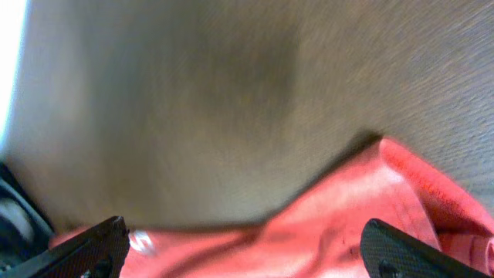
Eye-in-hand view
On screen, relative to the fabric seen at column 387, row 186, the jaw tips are lower.
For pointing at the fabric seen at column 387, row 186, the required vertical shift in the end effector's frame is down.
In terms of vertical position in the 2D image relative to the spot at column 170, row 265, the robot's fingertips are further up.
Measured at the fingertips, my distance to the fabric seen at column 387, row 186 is 11.7 cm.
